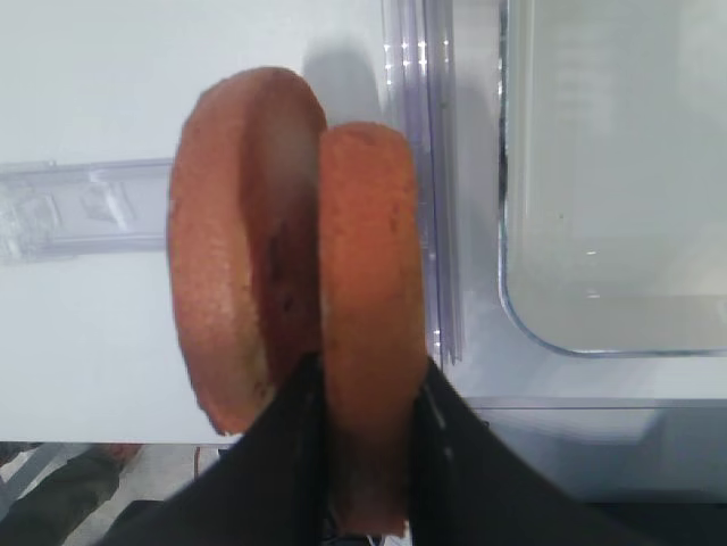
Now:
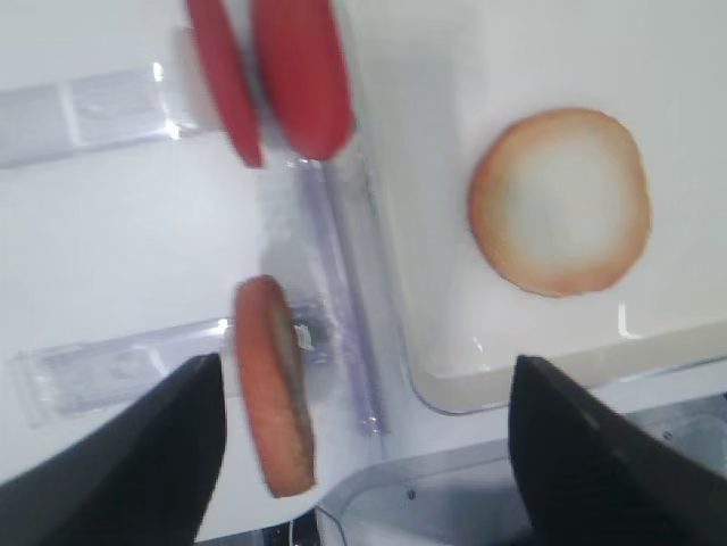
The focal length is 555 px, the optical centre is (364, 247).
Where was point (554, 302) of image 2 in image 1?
out of view
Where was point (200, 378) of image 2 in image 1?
on the gripper
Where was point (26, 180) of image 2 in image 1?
out of view
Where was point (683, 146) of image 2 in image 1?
out of view
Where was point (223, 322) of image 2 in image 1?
hidden
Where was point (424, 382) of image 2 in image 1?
[526, 299]
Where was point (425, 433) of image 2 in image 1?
[514, 372]
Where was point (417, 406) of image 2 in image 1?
[509, 332]
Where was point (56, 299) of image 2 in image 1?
[10, 92]
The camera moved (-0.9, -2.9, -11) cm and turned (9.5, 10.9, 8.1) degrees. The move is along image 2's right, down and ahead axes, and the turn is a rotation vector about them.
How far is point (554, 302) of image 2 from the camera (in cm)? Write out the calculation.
In image 1: out of view, so can't triangulate
Depth ≈ 31.9 cm
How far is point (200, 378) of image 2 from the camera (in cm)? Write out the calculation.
In image 1: it moves with the camera, so can't triangulate
Depth ≈ 10.4 cm
